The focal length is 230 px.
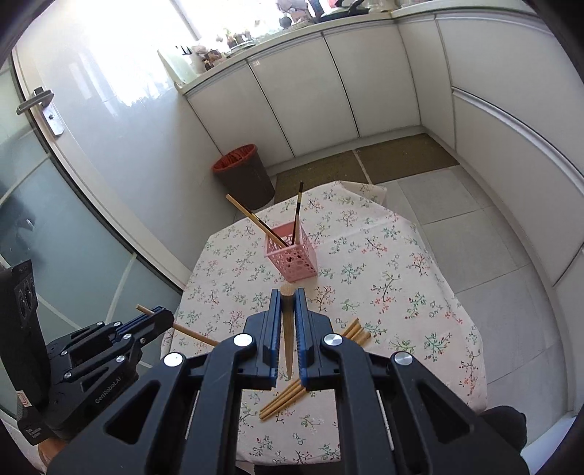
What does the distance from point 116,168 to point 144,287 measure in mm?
422

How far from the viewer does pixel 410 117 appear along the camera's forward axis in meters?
1.02

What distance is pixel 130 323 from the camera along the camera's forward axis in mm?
146

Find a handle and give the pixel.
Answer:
(38, 101)

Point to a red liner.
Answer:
(233, 159)

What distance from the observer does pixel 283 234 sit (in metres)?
0.47

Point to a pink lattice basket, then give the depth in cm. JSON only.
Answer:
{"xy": [292, 258], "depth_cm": 42.8}

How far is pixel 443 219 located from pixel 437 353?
618mm

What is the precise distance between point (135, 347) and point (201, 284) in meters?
0.50

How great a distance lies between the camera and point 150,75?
716 millimetres

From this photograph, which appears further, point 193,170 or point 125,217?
point 193,170

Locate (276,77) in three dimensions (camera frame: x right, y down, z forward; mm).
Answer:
(-60, -833, 923)

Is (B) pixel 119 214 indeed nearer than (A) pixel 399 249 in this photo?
No

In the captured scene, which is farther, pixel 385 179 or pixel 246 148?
pixel 246 148

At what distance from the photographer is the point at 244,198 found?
118.7 cm

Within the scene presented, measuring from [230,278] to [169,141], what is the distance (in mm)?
730

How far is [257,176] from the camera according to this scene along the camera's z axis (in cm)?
112.1

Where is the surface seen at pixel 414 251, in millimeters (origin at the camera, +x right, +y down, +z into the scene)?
(250, 20, 398)

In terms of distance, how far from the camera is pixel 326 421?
10.39 inches

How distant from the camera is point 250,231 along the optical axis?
651 mm
